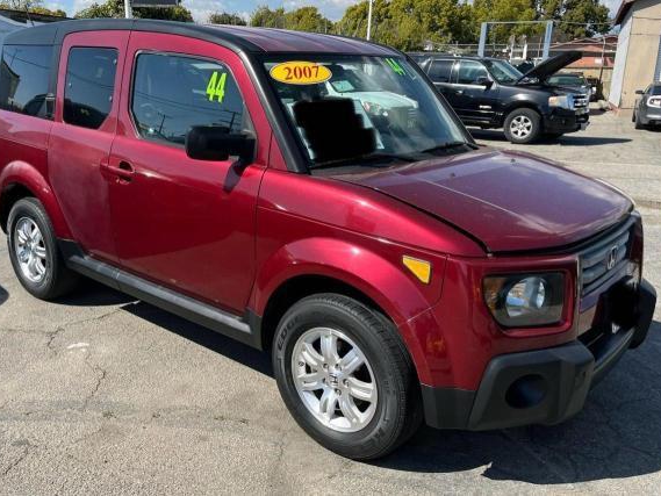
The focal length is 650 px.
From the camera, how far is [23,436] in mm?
3157

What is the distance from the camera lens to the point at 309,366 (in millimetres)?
3089

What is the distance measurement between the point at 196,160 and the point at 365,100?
973 mm

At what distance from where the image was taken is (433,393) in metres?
2.63

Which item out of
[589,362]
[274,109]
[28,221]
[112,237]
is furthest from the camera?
[28,221]

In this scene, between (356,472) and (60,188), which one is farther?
(60,188)

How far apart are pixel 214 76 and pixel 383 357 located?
1747 millimetres

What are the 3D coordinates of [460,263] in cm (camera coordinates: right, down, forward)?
(50, 6, 249)

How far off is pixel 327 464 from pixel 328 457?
2.2 inches

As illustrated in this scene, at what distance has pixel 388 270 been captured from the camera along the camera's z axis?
8.70 feet

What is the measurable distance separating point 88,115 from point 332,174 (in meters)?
1.92

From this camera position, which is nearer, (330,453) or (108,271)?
(330,453)

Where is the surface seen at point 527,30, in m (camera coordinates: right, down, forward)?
(20.55, -22.61, 67.33)

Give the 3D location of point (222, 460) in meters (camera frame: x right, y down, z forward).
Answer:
(-0.50, 0.99, 3.00)

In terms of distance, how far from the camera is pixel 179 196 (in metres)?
3.44

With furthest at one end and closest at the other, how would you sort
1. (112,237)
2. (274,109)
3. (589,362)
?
(112,237) → (274,109) → (589,362)

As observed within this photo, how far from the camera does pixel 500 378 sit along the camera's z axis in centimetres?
252

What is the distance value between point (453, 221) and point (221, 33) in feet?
5.66

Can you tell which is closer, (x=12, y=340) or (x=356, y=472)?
(x=356, y=472)

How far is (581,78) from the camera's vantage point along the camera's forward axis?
28.5m

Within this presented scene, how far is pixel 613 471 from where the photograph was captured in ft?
9.76

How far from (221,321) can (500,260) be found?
5.22ft

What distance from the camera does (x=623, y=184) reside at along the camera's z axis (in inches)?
387
